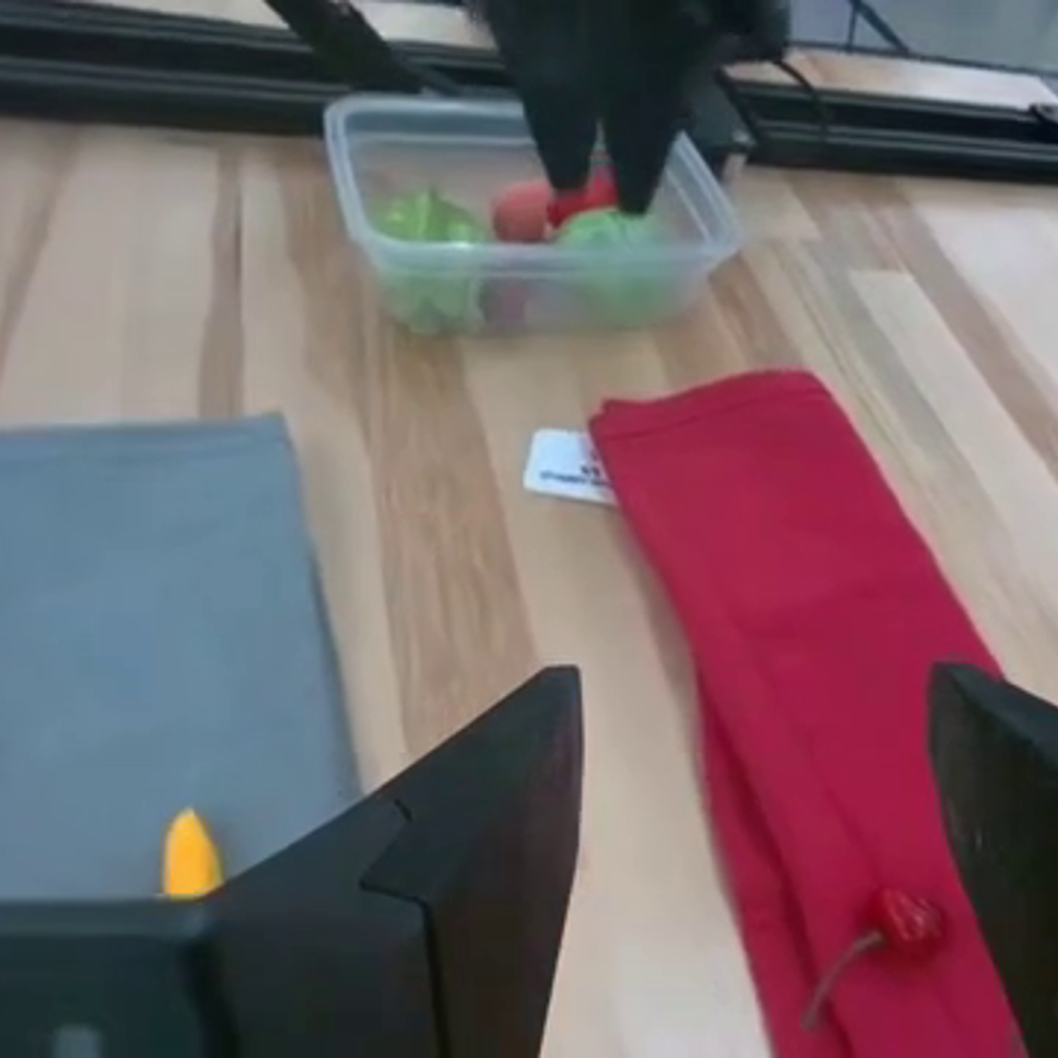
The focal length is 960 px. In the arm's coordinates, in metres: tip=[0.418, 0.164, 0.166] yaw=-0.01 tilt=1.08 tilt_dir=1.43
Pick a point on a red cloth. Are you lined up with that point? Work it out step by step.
Red cloth: at (777, 539)
Where the gripper would land if lowered straight down: (542, 1052)
Offset right in the picture ≈ 0.074 m
Offset up in the picture ≈ 0.181 m
Picture right, in the arm's axes = (cos(yaw), sin(yaw)) = (cos(-0.01), sin(-0.01)) = (1.000, -0.010)
Picture up, in the arm's axes = (-sin(yaw), cos(yaw)) = (0.010, 1.000)
Move = offset right × picture right + offset up × picture up = 0.074 × (1.000, -0.010) + 0.181 × (0.010, 1.000) = (0.076, 0.180) m
Goal = tip + move = (0.418, 0.164) + (0.076, 0.180) = (0.494, 0.344) m
Length of the move = √(0.076² + 0.180²) = 0.195 m
Lined up (within 0.02 m)? 0.195 ≥ 0.02, so no
